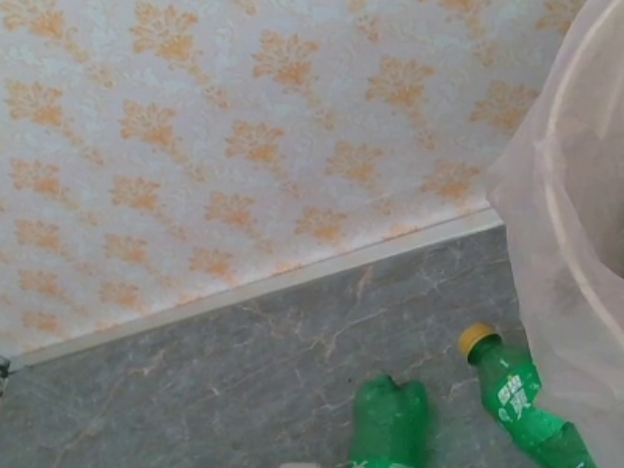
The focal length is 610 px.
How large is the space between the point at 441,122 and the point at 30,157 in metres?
0.382

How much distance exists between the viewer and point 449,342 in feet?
1.737

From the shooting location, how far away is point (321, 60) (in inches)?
19.56

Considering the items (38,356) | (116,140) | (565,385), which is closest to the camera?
(565,385)

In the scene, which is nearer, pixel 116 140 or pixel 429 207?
pixel 116 140

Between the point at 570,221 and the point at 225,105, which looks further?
the point at 225,105

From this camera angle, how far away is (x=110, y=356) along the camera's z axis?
76.0 cm

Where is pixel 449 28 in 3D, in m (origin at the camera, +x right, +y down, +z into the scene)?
(0.105, -0.155, 0.470)

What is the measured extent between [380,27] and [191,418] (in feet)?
1.387

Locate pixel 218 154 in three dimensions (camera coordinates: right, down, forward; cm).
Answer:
(-8.6, -7.3, 57.9)

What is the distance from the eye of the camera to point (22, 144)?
580 mm

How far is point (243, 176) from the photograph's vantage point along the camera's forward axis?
1.967ft

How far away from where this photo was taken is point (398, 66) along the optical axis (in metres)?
0.498

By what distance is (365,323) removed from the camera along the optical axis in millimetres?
588

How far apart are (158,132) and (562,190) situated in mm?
429

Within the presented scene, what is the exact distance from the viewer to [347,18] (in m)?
0.468

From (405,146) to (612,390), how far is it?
0.417 meters

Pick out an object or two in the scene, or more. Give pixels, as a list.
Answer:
- thin clear bag (571, 321)
